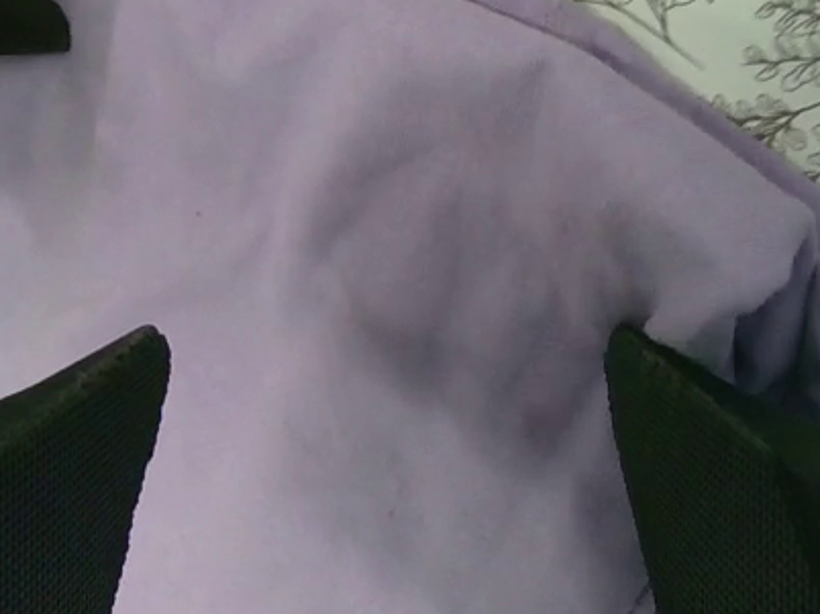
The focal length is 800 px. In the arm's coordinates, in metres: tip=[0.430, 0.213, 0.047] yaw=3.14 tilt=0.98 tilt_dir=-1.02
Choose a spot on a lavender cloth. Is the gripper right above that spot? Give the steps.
Lavender cloth: at (388, 198)
Going straight down, the gripper lands at: (460, 322)
Gap right in the picture ≈ -0.017 m
Gap up in the picture ≈ 0.026 m
Picture right, in the arm's axes = (cos(yaw), sin(yaw)) = (cos(3.14), sin(3.14)) = (-1.000, 0.002)
Picture up, in the arm's axes = (-sin(yaw), cos(yaw)) = (-0.002, -1.000)
Move = gap right × picture right + gap up × picture up = -0.017 × (-1.000, 0.002) + 0.026 × (-0.002, -1.000) = (0.017, -0.026) m
Goal = tip + move = (0.430, 0.213) + (0.017, -0.026) = (0.447, 0.187) m
Length of the move = √(0.017² + (-0.026)²) = 0.031 m
Lined up (within 0.02 m)? 0.031 ≥ 0.02, so no
